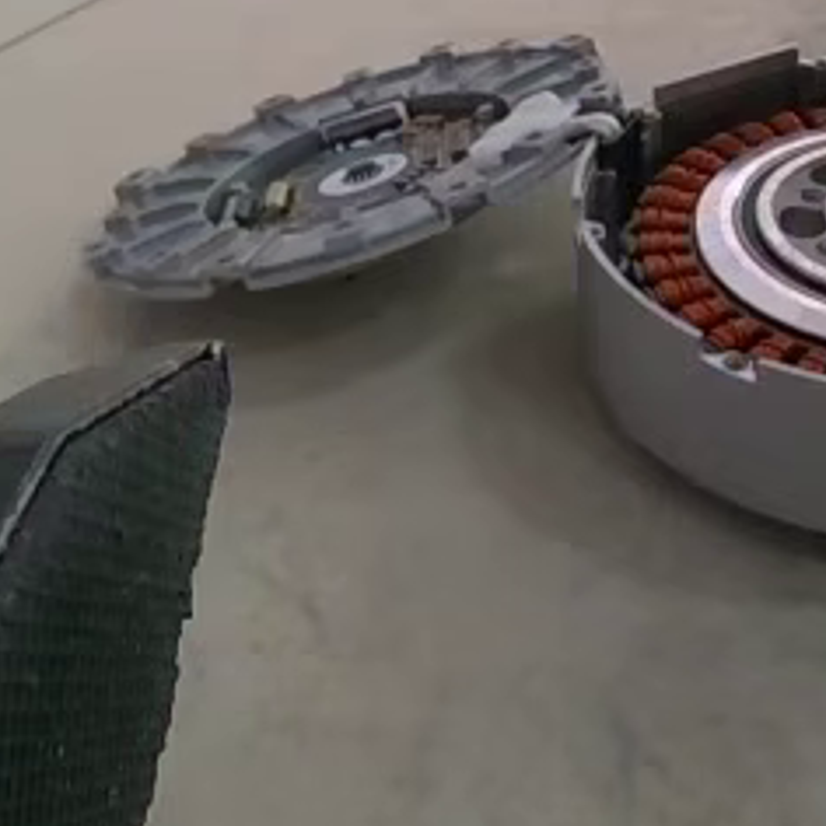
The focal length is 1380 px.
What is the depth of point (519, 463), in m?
0.19
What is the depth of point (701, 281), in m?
0.19
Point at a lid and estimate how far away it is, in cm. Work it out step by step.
Location: (341, 176)
Edges: (90, 256), (613, 88)
Size in the image = sqrt((613 - 90)^2 + (256 - 88)^2) = 549 px
Real size ≈ 8.8 cm
Depth = focal length * real size / size in the image = 1380 * 8.8 / 549 = 22.1 cm
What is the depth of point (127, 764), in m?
0.08
